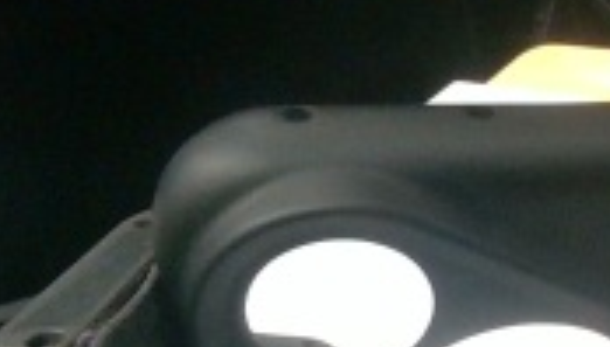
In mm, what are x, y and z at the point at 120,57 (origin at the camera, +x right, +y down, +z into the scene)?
(-238, -154, 1085)

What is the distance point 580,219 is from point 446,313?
17 millimetres

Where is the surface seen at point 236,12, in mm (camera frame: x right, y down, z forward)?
(-95, -239, 1180)

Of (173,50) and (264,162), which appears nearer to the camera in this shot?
(264,162)

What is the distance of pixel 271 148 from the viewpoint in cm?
7.6

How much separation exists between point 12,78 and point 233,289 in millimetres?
1004

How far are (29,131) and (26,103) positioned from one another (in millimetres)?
35

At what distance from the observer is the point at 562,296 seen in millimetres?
75

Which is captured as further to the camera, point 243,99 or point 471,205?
point 243,99

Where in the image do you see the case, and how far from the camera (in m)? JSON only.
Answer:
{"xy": [548, 201], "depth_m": 0.072}

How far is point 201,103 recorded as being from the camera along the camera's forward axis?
116.1cm

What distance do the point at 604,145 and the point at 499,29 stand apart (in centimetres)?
155.5

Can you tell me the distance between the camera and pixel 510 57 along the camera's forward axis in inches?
62.07

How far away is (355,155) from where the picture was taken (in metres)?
0.075

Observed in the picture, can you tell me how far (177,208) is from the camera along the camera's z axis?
78mm

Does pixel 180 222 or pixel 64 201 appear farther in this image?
pixel 64 201

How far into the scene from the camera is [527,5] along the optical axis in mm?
1565

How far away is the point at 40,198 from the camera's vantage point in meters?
1.048
